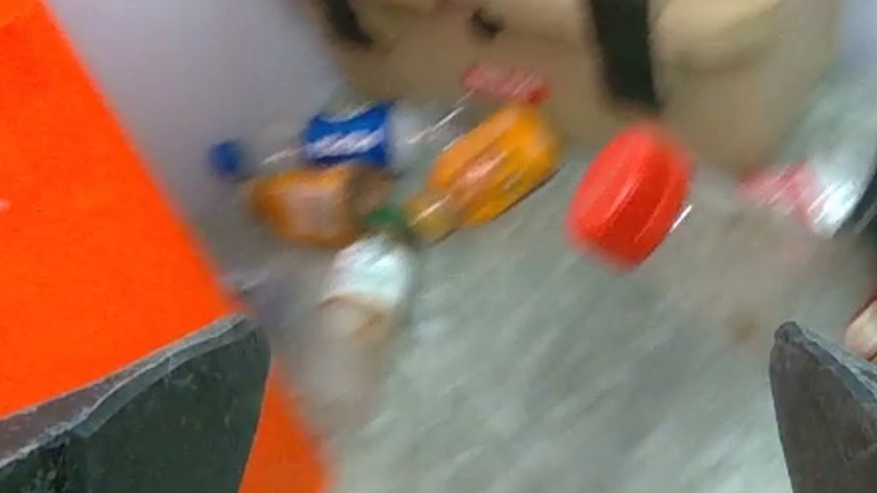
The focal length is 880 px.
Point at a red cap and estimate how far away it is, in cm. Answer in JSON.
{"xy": [633, 186], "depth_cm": 24.9}
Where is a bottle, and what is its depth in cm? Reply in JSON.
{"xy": [669, 223], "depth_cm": 25.5}
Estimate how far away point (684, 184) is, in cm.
25.5
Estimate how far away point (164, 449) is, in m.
0.110
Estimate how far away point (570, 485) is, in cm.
52.5
